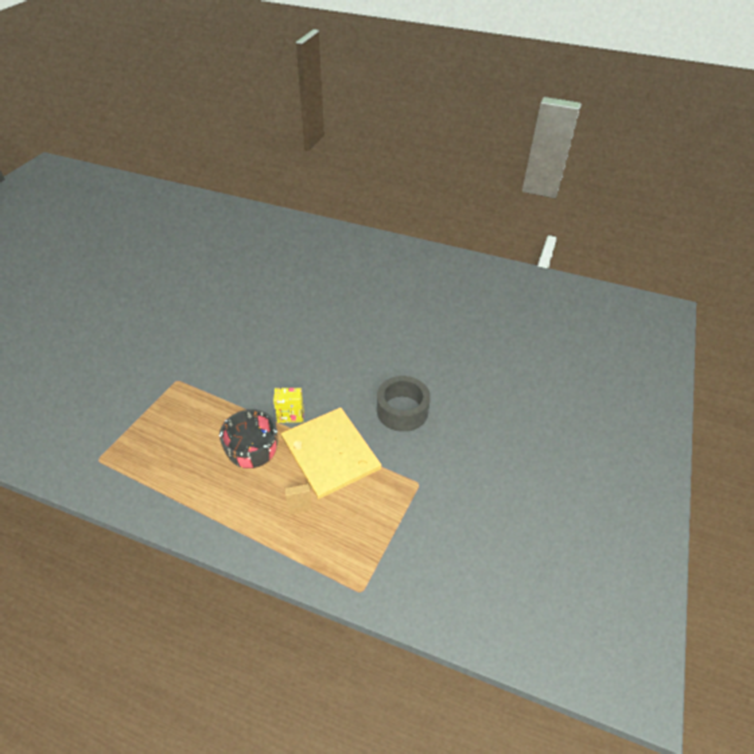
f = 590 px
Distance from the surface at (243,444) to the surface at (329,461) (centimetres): 16.9
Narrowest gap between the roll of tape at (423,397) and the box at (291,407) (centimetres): 14.4
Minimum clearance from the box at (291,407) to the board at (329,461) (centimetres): 1.4
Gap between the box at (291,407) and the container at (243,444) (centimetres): 2.3
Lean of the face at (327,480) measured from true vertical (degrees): 89
